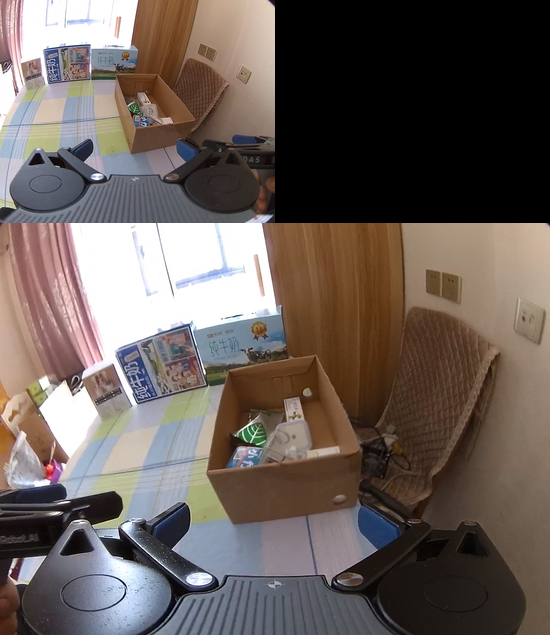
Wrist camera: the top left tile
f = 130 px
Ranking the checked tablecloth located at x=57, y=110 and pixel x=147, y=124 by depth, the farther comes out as the checked tablecloth located at x=57, y=110.
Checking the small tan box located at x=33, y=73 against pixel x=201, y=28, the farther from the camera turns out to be pixel x=201, y=28.
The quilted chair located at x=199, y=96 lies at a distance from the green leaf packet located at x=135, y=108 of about 22.6 in.
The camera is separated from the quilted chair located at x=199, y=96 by 32.8 in.
